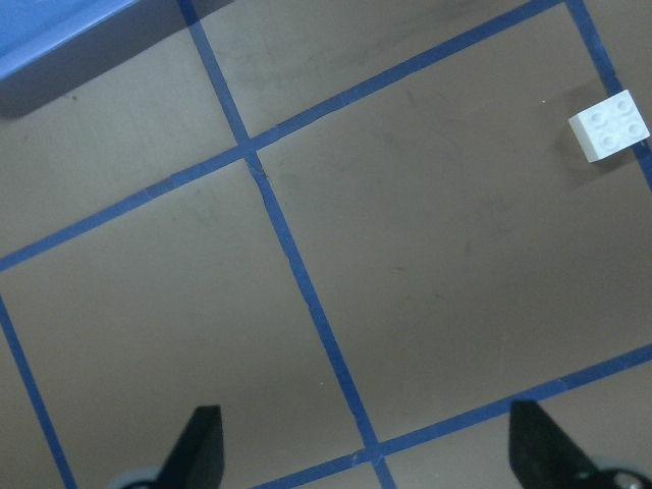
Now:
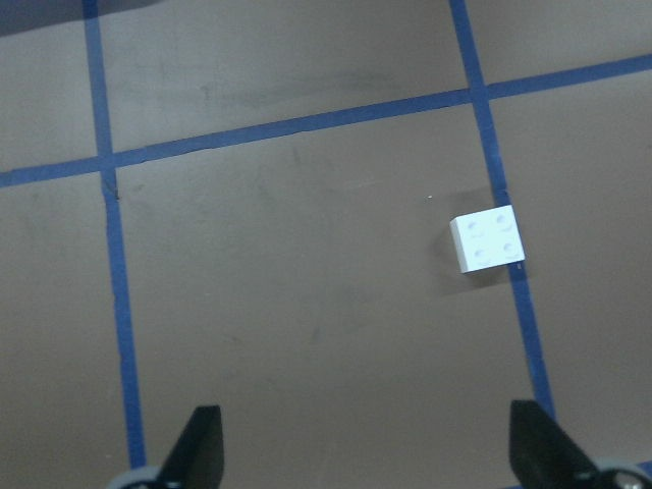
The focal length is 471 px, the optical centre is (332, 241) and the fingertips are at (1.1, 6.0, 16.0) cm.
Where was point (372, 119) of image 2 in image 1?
[471, 44]
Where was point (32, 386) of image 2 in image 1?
[243, 343]
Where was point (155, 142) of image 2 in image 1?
[283, 119]
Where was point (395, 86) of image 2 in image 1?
[485, 6]
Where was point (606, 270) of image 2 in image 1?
out of view
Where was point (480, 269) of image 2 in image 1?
[610, 155]
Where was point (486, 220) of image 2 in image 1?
[607, 109]
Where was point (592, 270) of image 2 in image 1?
out of view
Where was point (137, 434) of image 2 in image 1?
[339, 362]
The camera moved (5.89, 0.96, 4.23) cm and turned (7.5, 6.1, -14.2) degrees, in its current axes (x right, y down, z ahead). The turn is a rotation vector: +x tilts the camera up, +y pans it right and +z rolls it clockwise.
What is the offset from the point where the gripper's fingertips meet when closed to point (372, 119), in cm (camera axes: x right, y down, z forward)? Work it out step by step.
In image 1: (471, 44)
Lens distortion: small
Corrected for the turn = (471, 44) rotated by (-7.5, -6.1, 14.2) degrees = (447, 148)
Shift in x = 447 - 372 = 75 px
Pixels from centre = 447 - 332 = 115 px
Depth = (focal length * move right - pixels from centre * move ahead) / shift = (471 * 5.89 - 115 * 4.23) / 75 = (2774.19 - 486.45) / 75 = 2287.74 / 75 = 30.5 cm
Right of the camera = (x - centre x) * depth / focal length = (372 - 332) * 30.5 / 471 = 2.6 cm
Down from the camera = (y - centre y) * depth / focal length = (119 - 241) * 30.5 / 471 = -7.9 cm
Offset = (right, down, depth) - fingertips = (2.6, -7.9, 30.5) - (1.1, 6.0, 16.0) = (1.5, -13.9, 14.5) cm
Between the fingers? no
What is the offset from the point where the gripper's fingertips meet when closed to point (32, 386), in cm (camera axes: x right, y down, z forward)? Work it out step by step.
In image 1: (243, 343)
Lens distortion: small
Corrected for the turn = (243, 343) rotated by (-7.5, -6.1, 14.2) degrees = (154, 380)
Shift in x = 154 - 32 = 122 px
Pixels from centre = 154 - 332 = -178 px
Depth = (focal length * move right - pixels from centre * move ahead) / shift = (471 * 5.89 - (-178) * 4.23) / 122 = (2774.19 - (-752.94)) / 122 = 3527.13 / 122 = 28.9 cm
Right of the camera = (x - centre x) * depth / focal length = (32 - 332) * 28.9 / 471 = -18.4 cm
Down from the camera = (y - centre y) * depth / focal length = (386 - 241) * 28.9 / 471 = 8.9 cm
Offset = (right, down, depth) - fingertips = (-18.4, 8.9, 28.9) - (1.1, 6.0, 16.0) = (-19.5, 2.9, 12.9) cm
Between the fingers? no
